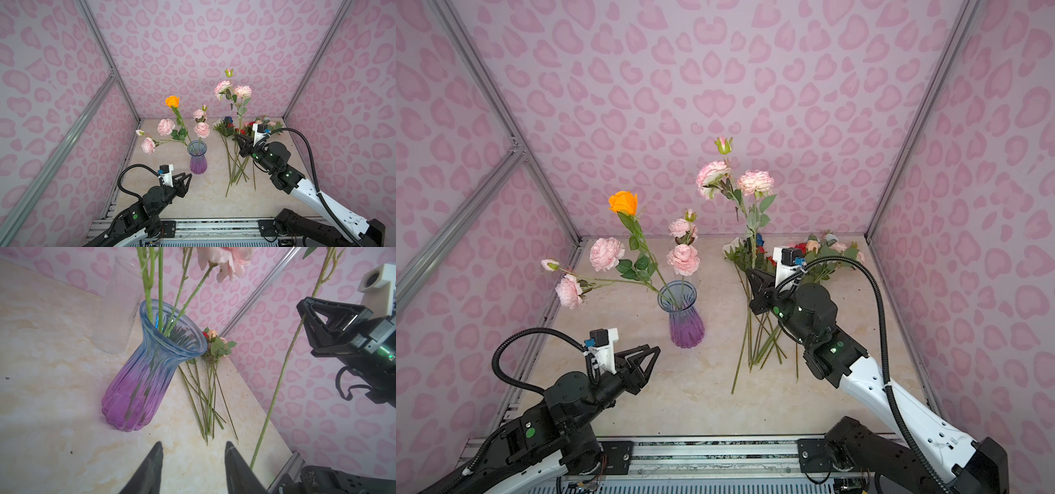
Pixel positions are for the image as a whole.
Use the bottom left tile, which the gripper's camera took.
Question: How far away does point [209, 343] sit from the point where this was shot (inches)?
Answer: 25.7 in

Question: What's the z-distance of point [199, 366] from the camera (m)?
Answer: 0.598 m

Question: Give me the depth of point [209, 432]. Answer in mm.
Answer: 393 mm

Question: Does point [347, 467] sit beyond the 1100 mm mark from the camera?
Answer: no

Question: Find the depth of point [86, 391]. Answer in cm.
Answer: 28.0 cm

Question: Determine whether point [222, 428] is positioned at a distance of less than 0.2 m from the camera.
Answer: no

